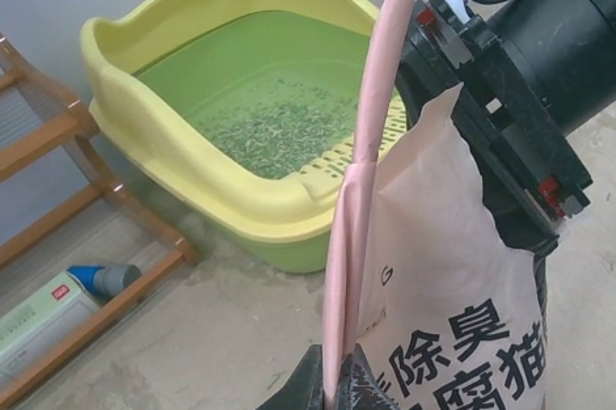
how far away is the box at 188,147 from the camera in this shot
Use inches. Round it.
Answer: 16 inches.
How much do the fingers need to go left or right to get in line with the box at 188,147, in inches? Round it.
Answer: Left by 5 inches.
